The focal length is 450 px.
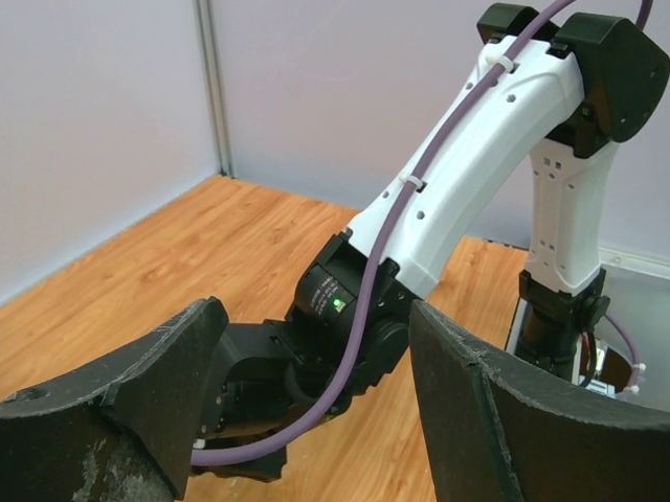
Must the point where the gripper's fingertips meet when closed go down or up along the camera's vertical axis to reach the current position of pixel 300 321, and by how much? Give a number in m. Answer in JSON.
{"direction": "down", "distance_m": 0.033}

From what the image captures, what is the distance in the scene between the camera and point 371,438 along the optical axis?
507mm

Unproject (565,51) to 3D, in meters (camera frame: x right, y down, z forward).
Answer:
(0.146, -0.127, 0.293)

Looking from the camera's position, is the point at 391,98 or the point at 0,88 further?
the point at 391,98

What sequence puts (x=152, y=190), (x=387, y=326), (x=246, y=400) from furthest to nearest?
(x=152, y=190), (x=387, y=326), (x=246, y=400)

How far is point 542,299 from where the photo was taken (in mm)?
534

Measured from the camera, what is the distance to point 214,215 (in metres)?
0.912

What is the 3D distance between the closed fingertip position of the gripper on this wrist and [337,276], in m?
0.163

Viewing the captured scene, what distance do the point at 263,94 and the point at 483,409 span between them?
3.224 feet

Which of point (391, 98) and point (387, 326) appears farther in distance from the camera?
point (391, 98)

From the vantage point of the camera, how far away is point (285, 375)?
0.941 ft

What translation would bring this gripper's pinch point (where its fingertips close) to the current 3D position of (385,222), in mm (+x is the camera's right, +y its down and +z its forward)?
(41, -38, 152)

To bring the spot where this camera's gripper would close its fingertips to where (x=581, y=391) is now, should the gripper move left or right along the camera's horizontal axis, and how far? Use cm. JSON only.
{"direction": "right", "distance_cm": 5.2}

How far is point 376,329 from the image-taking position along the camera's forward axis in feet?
0.960

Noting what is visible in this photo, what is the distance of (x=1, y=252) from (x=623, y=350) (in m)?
0.924

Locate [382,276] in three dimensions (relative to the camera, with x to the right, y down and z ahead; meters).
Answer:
(0.030, 0.016, 0.294)

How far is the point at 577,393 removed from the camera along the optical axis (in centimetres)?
8.0

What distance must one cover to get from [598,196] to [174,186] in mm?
822

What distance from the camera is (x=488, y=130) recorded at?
29.7 centimetres

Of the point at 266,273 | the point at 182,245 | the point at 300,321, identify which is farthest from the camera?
the point at 182,245

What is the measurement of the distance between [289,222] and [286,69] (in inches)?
12.44

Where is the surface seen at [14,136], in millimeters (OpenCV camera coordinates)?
(-487, -174, 659)

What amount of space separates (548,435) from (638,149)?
0.809 m

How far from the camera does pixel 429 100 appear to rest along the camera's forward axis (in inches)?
32.61

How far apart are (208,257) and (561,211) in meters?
0.566

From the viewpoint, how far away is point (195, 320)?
0.120 m
